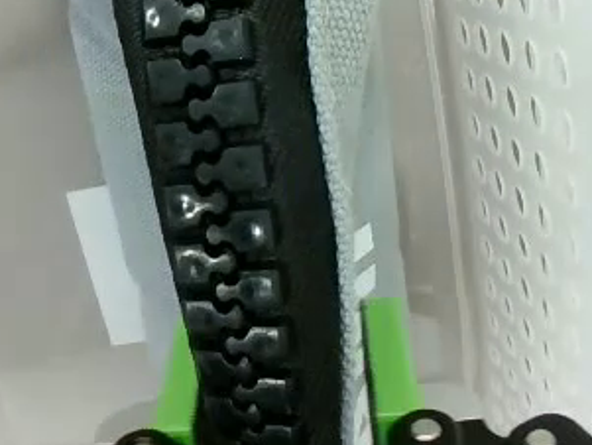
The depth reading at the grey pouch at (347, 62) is 9.9 cm.
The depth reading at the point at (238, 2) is 8.6 cm.
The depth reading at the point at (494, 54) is 15.7 cm.
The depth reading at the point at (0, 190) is 18.3 cm.
